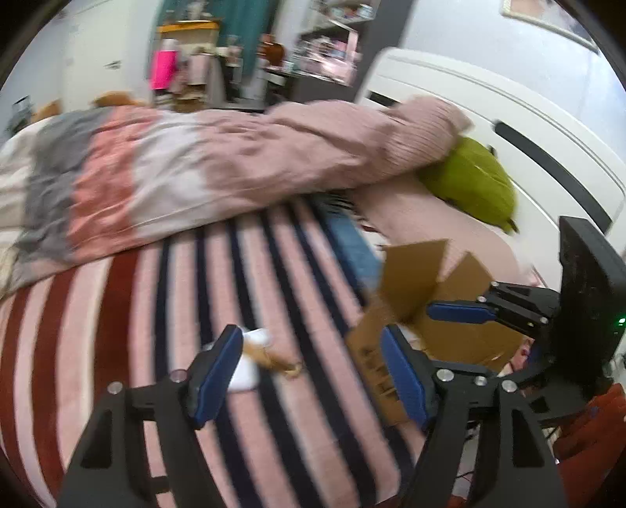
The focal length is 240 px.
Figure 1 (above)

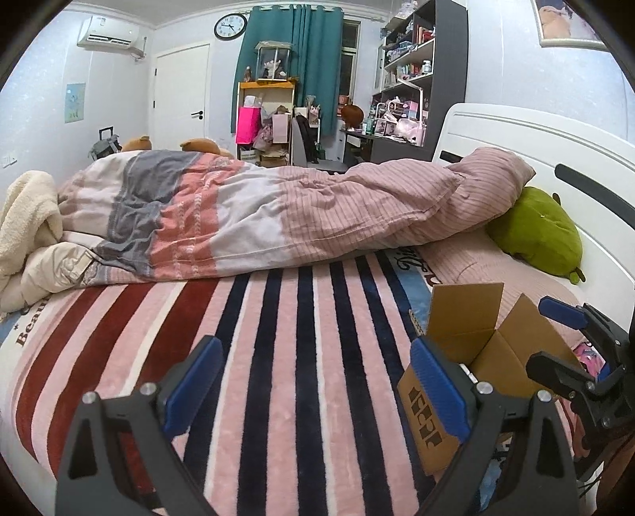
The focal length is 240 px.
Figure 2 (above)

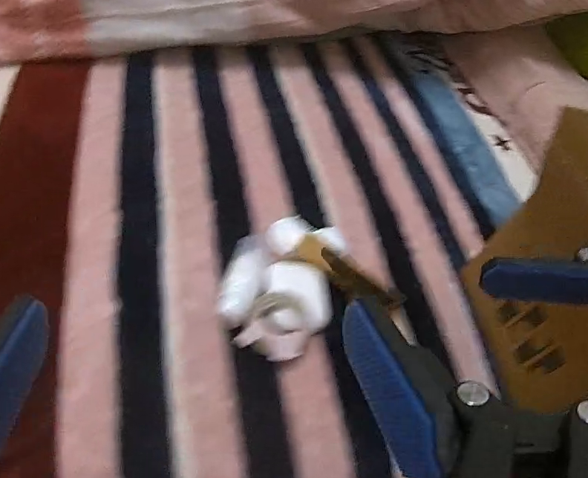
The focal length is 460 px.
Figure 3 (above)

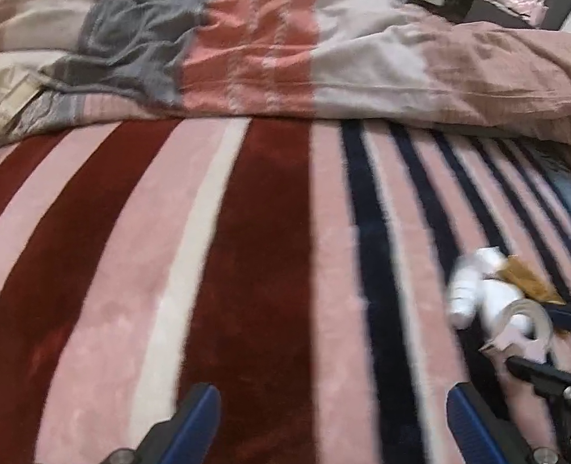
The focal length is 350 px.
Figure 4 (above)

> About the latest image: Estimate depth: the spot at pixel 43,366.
15.5 centimeters or so.
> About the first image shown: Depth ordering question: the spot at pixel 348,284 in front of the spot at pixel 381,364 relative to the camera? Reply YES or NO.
NO
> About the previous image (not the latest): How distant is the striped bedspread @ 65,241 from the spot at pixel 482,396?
My estimate is 27.0 centimeters.
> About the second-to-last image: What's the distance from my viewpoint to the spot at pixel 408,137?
It's about 48.5 centimeters away.
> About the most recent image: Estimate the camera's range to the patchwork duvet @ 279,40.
38.1 centimeters, roughly.
